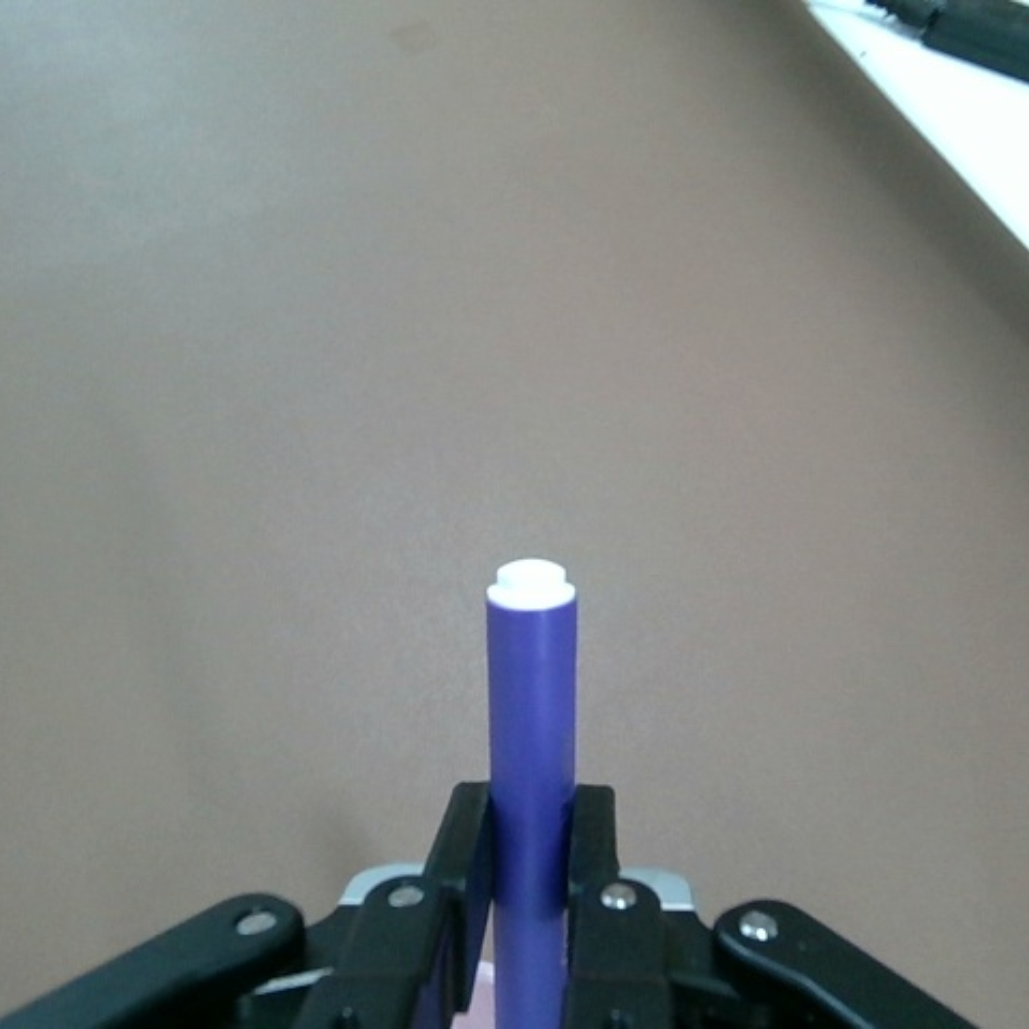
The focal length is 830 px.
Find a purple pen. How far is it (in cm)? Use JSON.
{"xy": [530, 601], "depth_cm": 14.2}
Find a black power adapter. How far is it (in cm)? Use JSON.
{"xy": [1008, 37], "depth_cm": 58.9}
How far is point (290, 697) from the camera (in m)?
0.33
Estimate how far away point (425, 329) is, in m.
0.42
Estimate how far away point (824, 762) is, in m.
0.36
